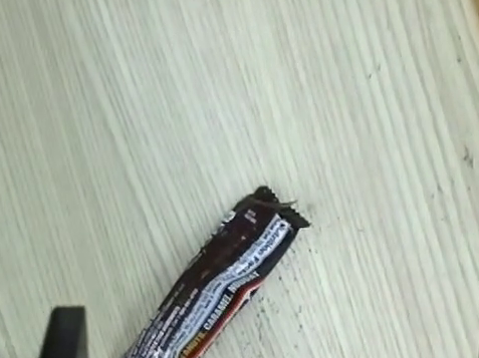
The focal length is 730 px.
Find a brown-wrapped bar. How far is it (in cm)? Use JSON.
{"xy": [254, 235], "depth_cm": 34.7}
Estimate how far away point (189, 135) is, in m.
0.373
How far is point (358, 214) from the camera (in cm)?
37.0
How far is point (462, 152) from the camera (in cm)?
36.8
